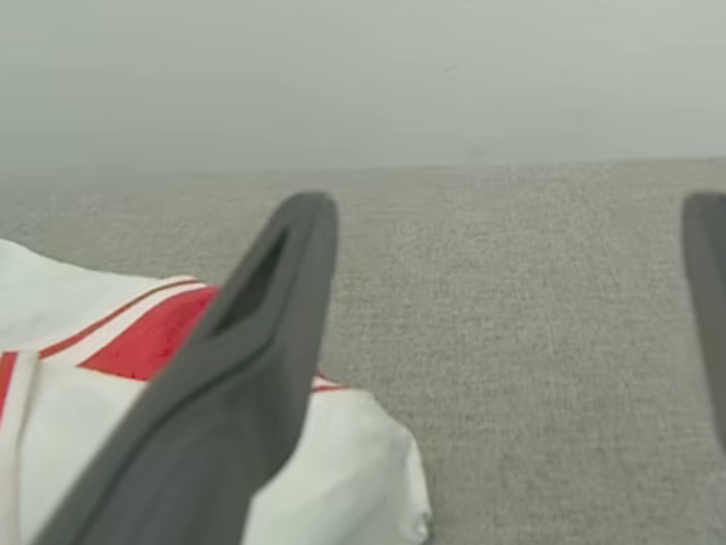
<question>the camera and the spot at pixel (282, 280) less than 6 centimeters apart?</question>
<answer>no</answer>
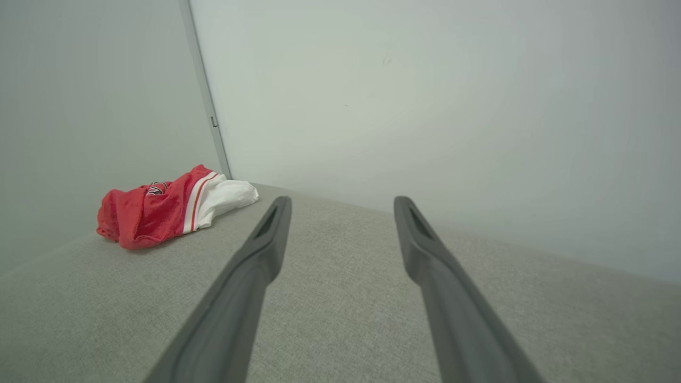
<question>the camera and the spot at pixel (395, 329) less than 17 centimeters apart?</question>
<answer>no</answer>
